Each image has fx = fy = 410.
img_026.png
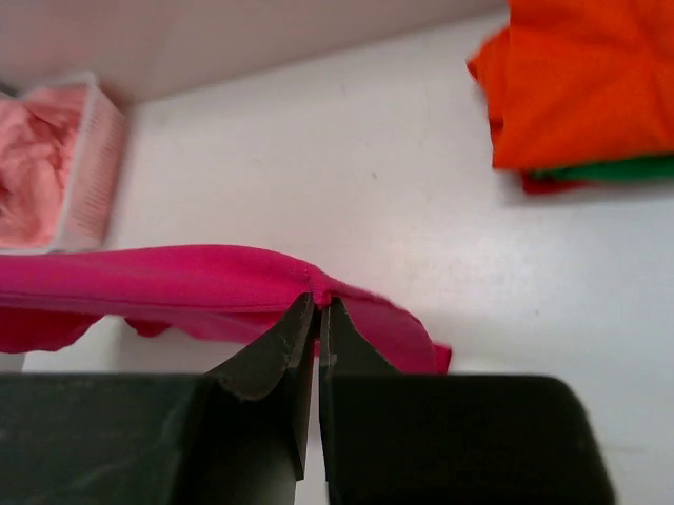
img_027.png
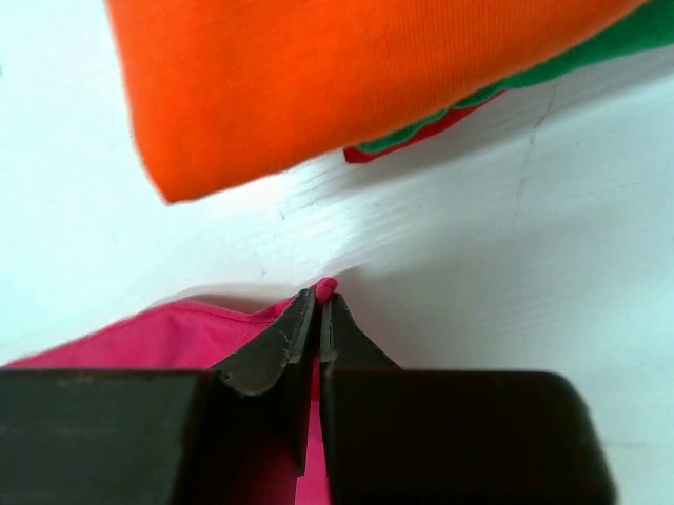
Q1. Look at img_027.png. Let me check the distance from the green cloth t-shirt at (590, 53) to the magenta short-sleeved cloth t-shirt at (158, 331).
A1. 174 mm

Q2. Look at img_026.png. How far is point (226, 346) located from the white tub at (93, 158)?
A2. 441 mm

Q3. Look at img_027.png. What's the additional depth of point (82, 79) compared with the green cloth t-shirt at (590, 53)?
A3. 75 mm

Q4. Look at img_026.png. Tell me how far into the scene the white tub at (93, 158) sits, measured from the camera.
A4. 741 mm

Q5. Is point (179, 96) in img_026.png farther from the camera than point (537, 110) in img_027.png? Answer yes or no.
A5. yes

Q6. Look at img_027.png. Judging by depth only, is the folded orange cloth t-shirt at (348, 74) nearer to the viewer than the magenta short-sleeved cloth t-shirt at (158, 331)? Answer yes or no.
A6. yes

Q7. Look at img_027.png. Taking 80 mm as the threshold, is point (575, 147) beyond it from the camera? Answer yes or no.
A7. yes

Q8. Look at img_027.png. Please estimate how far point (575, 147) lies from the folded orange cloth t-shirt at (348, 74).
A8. 107 mm

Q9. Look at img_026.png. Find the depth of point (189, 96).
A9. 774 mm

